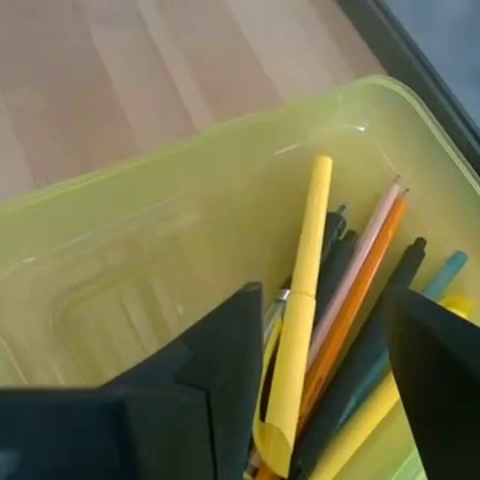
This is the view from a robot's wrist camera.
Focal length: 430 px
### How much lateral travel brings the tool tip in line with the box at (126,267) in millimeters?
left by 73 mm

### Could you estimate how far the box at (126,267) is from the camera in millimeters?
around 172 mm

